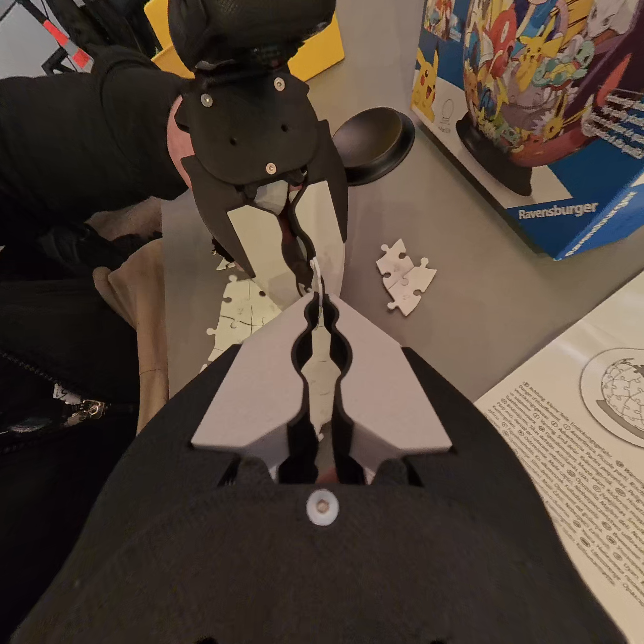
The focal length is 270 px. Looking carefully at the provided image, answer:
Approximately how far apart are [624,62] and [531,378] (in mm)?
143

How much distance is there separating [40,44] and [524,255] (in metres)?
4.580

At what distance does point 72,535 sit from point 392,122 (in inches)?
17.35

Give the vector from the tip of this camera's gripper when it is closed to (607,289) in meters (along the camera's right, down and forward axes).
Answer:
(0.165, -0.004, 0.004)

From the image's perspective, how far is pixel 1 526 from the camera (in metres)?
0.179

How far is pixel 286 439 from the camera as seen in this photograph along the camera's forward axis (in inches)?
2.72

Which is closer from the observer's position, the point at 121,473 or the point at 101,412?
the point at 121,473

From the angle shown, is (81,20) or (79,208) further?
(81,20)

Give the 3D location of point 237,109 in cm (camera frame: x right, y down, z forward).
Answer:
(-4.5, -11.3, 14.4)

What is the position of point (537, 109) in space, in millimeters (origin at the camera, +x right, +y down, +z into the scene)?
(112, -111, 141)

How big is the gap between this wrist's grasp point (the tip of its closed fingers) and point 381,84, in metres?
0.288

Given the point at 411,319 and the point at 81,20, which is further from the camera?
the point at 81,20

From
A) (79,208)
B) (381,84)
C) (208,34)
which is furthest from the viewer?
(381,84)

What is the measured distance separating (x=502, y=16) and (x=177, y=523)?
0.815ft

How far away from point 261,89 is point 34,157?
0.227 metres

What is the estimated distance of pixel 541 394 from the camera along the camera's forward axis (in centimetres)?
15.2

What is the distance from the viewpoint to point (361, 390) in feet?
0.258

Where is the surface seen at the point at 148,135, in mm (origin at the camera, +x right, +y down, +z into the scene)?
(-129, -139, 201)

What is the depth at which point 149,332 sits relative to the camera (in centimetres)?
31.3

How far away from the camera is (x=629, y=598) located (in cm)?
11.7

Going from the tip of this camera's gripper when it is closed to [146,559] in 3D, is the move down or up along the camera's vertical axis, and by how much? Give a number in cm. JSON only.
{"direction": "down", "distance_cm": 5.2}

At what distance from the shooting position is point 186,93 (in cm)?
13.9

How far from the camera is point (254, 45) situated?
82mm

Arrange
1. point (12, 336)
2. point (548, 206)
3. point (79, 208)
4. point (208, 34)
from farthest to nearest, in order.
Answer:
point (79, 208), point (12, 336), point (548, 206), point (208, 34)

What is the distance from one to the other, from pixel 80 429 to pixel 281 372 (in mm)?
248

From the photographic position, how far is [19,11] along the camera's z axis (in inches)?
96.20

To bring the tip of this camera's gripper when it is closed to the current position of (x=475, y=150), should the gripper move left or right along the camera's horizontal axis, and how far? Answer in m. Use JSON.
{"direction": "right", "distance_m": 0.107}
